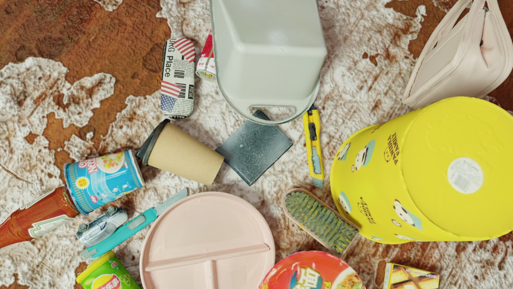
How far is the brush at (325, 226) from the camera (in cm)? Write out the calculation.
Opposite edges: (283, 195), (350, 244)
True size across the view ≈ 14.8 cm
Size in the image = √((350 - 283)² + (244 - 195)²) = 83 px
Focal length ≈ 370 px
Depth = focal length · true size / size in the image = 370 · 14.8 / 83 = 66.0 cm
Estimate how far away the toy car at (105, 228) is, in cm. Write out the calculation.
Opposite edges: (78, 240), (126, 210)
True size across the view ≈ 9.9 cm
Size in the image = √((126 - 78)² + (240 - 210)²) = 57 px
Depth = focal length · true size / size in the image = 370 · 9.9 / 57 = 64.3 cm
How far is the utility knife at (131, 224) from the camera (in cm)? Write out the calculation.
Opposite edges: (84, 257), (187, 192)
True size across the view ≈ 22.2 cm
Size in the image = √((187 - 84)² + (257 - 192)²) = 122 px
Depth = focal length · true size / size in the image = 370 · 22.2 / 122 = 67.3 cm
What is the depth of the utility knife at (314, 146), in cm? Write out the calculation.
Opposite edges: (310, 106), (320, 188)
True size across the view ≈ 15.9 cm
Size in the image = √((320 - 310)² + (188 - 106)²) = 83 px
Depth = focal length · true size / size in the image = 370 · 15.9 / 83 = 70.9 cm
